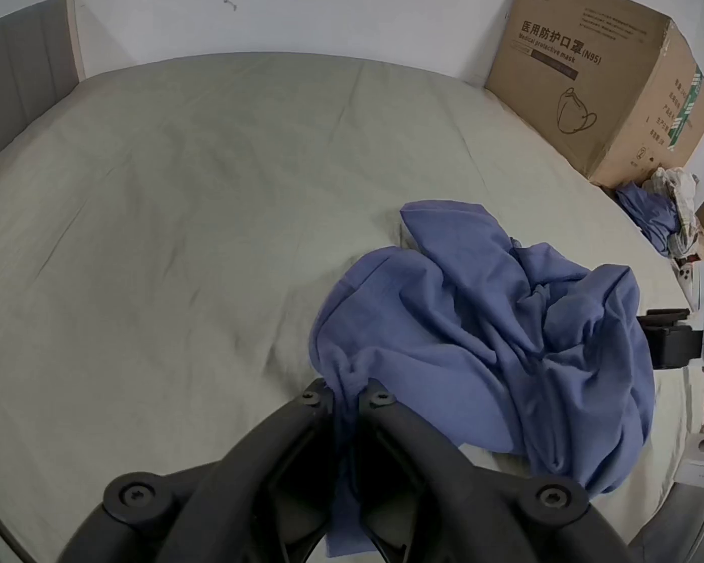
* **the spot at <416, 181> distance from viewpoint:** 332 millimetres
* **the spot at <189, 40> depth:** 586 millimetres
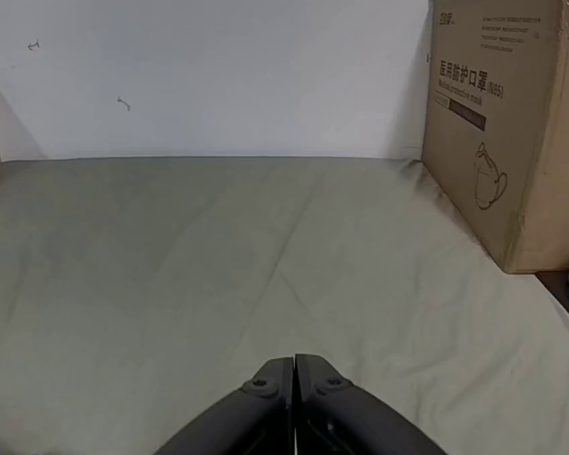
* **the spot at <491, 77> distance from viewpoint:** 618 millimetres
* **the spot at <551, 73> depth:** 429 millimetres
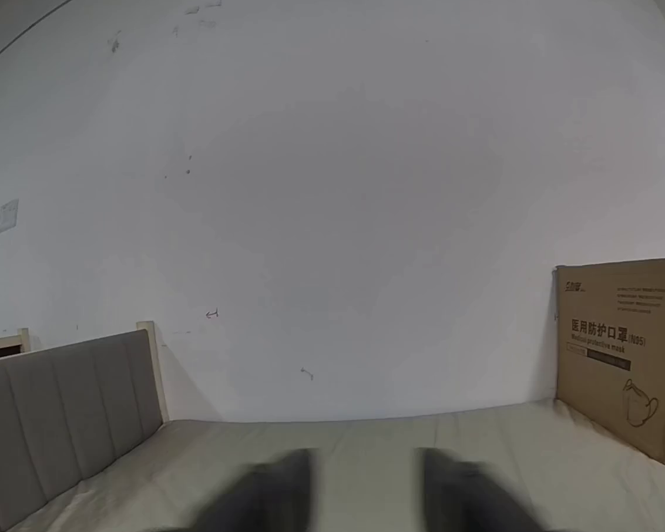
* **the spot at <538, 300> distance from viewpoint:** 1050 millimetres
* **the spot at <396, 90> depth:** 1152 millimetres
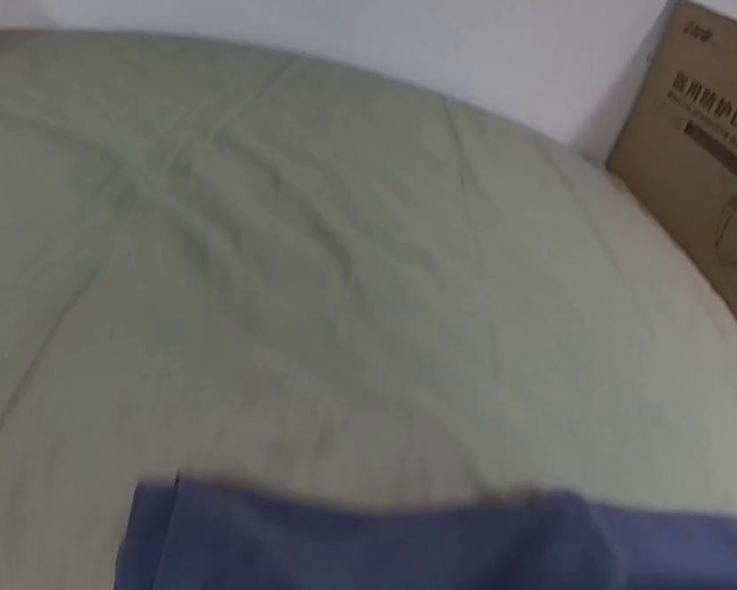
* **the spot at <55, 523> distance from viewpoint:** 148 millimetres
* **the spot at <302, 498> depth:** 202 millimetres
